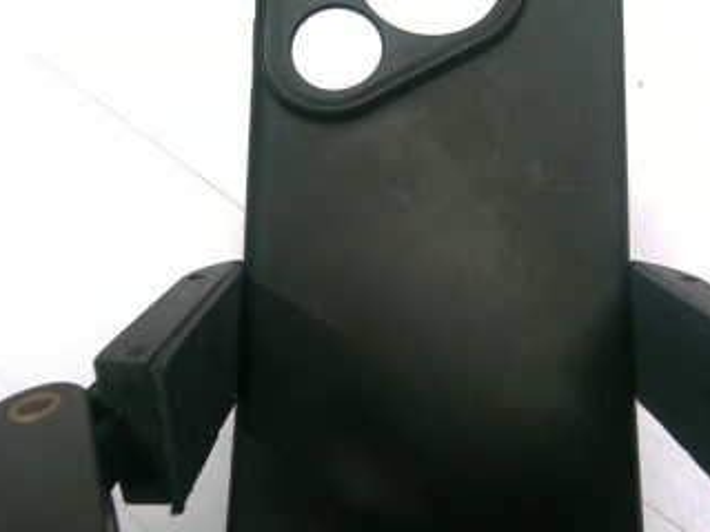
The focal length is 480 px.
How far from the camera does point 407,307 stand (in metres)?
0.08

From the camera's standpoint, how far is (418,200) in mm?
81

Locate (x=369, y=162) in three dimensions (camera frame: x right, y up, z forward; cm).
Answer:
(0.3, 1.8, 8.3)

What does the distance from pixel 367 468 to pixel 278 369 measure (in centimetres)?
2.2

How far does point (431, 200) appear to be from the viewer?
0.08 metres

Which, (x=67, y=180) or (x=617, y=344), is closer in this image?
(x=617, y=344)

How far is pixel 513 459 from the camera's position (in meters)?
0.08

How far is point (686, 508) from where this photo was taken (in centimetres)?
12.4

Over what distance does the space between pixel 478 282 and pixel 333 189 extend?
0.095 ft

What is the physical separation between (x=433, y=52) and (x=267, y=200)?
0.128 feet

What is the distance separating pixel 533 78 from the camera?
0.08 metres

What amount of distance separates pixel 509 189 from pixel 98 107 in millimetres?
176

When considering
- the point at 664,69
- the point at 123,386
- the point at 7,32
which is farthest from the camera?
the point at 7,32

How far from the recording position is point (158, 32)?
0.20 m

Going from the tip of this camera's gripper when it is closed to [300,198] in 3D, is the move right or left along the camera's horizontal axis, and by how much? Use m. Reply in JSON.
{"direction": "left", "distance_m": 0.026}

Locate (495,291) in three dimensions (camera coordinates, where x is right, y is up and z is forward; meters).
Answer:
(0.024, -0.004, 0.079)

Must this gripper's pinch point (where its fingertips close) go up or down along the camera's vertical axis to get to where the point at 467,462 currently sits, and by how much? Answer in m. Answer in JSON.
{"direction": "down", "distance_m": 0.025}

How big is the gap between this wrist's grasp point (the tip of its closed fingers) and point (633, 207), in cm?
8.9

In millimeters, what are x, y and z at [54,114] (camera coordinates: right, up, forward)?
(-117, 60, 196)

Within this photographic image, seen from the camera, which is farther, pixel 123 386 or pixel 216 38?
pixel 216 38

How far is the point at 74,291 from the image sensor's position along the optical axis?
0.17 m

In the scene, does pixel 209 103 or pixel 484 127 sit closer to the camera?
pixel 484 127

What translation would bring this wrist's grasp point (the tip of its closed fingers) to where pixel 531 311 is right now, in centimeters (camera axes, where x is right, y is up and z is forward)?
(1.3, -0.1, -3.3)

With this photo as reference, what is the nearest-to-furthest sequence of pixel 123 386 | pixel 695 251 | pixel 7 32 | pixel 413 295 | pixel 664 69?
pixel 123 386, pixel 413 295, pixel 695 251, pixel 664 69, pixel 7 32

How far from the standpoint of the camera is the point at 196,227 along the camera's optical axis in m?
0.17

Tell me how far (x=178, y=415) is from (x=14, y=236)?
158mm

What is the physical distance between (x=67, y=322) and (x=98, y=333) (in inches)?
0.49
